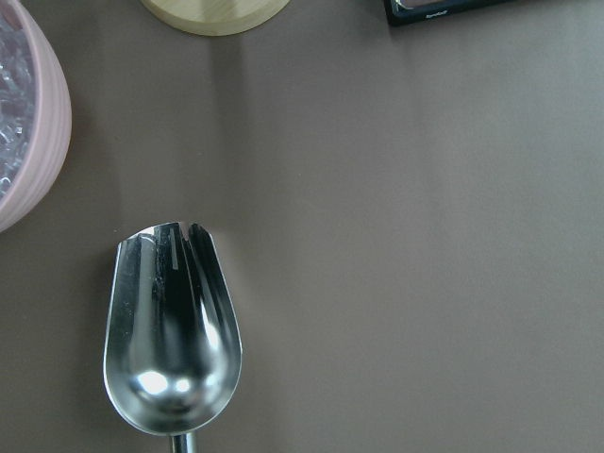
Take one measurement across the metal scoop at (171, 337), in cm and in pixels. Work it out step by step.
Real size: about 9.4 cm
Edge pixels: (106, 337), (239, 337)
Apparent size = 239 - 106 = 133 px
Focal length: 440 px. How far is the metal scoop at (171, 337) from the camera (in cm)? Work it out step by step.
Depth = focal length * real size / apparent size = 440 * 9.4 / 133 = 31.1 cm
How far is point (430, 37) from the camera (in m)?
0.334
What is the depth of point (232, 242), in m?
0.339
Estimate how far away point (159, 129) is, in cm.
34.0
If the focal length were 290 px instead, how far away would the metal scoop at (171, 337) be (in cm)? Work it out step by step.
Depth = focal length * real size / apparent size = 290 * 9.4 / 133 = 20.5 cm
